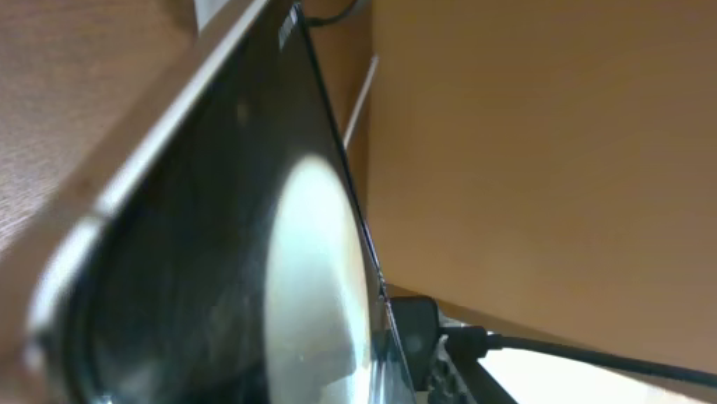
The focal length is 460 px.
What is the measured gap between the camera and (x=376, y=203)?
84.7 cm

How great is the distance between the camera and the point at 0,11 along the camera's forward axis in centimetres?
22.5

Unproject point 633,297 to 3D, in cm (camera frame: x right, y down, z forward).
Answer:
(44.2, 15.3, 71.1)

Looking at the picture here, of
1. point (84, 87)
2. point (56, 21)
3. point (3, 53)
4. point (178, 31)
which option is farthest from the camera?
point (178, 31)

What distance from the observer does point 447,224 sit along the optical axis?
2.628 ft

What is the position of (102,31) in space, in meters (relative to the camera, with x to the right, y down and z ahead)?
(-0.155, -0.103, 0.277)

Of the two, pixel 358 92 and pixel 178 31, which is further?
pixel 358 92

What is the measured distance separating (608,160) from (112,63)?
629 millimetres

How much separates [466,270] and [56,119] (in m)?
0.696

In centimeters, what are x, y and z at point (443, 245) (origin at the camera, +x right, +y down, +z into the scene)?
(15.5, 7.9, 82.4)

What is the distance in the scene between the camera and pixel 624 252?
2.258 ft

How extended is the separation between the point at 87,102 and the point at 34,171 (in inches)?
2.01

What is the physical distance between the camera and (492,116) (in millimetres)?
690

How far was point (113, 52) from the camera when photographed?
28.7cm

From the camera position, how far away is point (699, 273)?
655mm

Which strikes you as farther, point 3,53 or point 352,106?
point 352,106

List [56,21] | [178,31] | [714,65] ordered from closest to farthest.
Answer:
[56,21], [178,31], [714,65]

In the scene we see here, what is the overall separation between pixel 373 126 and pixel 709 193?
19.94 inches

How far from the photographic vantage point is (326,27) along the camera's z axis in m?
0.564

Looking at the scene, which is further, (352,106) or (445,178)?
(445,178)

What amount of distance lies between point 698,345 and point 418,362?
0.724 metres

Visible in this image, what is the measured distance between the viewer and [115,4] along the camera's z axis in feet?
0.925

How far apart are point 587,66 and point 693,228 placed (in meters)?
0.282
